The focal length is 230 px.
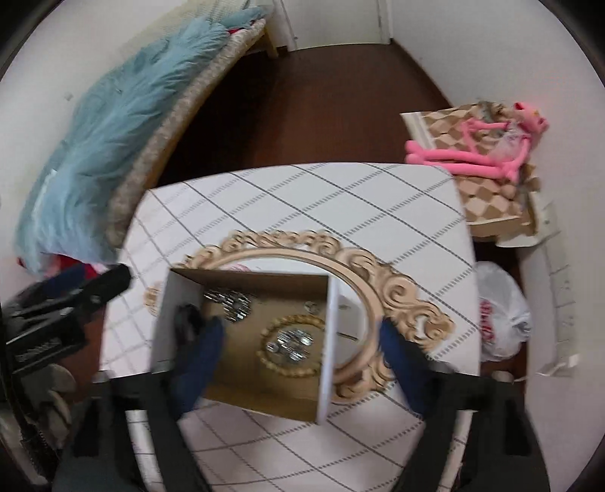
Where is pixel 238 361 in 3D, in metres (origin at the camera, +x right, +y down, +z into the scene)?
(-0.071, 0.117, 0.238)

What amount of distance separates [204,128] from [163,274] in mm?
1307

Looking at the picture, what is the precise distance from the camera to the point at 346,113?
1.00 m

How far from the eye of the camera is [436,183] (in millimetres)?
265

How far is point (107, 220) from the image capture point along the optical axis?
40.9 centimetres

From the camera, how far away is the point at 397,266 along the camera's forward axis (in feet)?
0.79

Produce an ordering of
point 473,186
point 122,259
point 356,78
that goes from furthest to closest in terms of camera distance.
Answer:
point 356,78 > point 473,186 > point 122,259

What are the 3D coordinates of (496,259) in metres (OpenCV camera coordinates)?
(0.627, 0.008, 0.551)

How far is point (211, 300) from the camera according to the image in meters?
0.27

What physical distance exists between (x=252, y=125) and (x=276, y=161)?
37.5 cm

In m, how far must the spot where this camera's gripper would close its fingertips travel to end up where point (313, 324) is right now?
0.11

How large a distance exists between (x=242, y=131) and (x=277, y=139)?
0.26 meters

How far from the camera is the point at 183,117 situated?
603 mm

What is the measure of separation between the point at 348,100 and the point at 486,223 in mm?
1001

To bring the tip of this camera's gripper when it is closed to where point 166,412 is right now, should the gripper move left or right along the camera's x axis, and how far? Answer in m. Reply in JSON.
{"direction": "left", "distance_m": 0.046}

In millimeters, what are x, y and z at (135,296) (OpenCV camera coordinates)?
(-268, 63, 307)

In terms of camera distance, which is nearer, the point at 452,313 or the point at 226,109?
the point at 452,313

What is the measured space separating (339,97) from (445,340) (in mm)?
1320

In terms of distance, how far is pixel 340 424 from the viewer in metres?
0.19

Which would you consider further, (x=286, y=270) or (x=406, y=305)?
(x=286, y=270)

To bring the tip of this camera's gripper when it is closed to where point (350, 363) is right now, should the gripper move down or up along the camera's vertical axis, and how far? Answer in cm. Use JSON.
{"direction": "down", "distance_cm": 7.1}

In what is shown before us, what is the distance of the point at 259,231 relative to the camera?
29.5 cm

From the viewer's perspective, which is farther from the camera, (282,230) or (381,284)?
(282,230)

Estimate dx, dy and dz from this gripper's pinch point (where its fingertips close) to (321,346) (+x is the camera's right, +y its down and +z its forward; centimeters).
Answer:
(2.0, 5.4, 9.6)

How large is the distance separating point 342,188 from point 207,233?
0.20 meters

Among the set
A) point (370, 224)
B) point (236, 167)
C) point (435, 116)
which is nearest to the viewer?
point (370, 224)

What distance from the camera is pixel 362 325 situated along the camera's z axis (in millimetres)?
226
